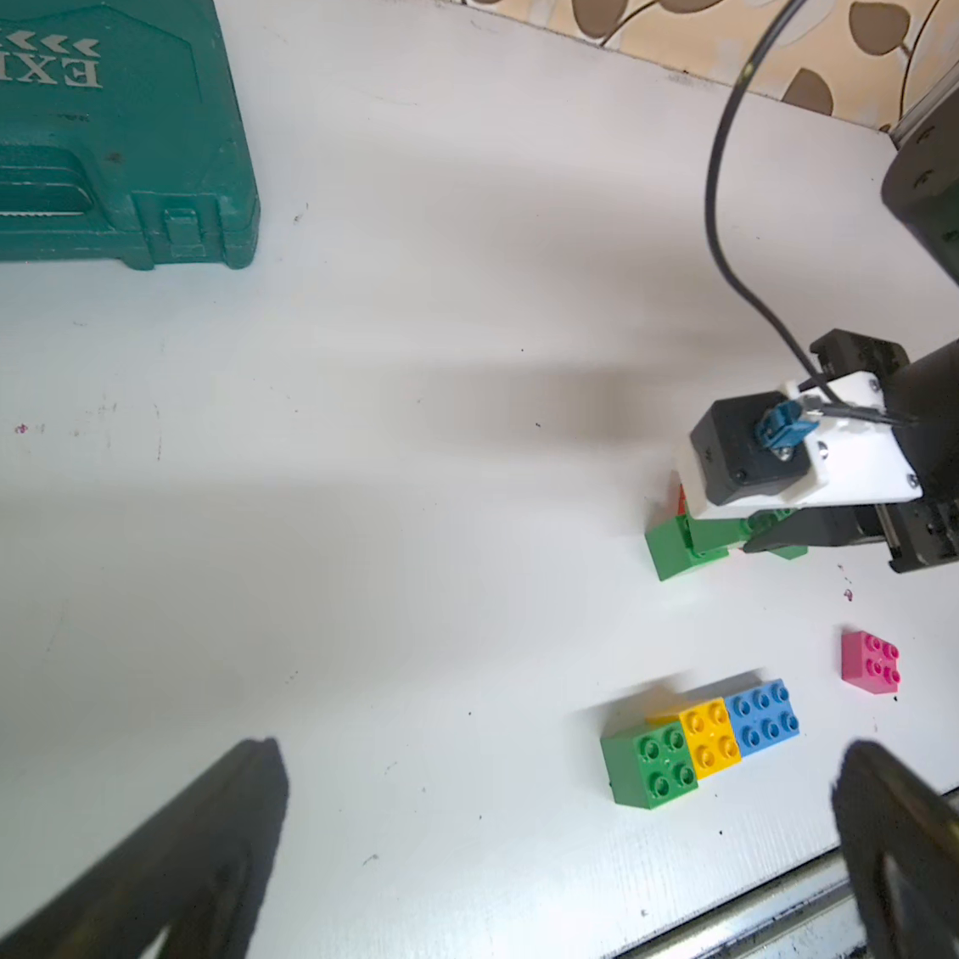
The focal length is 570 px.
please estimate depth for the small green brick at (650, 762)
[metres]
The estimated depth of the small green brick at (650, 762) from the camera is 0.289 metres.
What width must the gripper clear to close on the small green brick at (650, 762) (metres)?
To grasp the small green brick at (650, 762), the gripper must open about 0.045 metres.
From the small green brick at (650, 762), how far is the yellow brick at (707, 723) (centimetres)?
From the small green brick at (650, 762) to the yellow brick at (707, 723) it is 3.8 centimetres.
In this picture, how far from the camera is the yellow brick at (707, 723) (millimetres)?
From the lens, the yellow brick at (707, 723) is about 304 millimetres away.
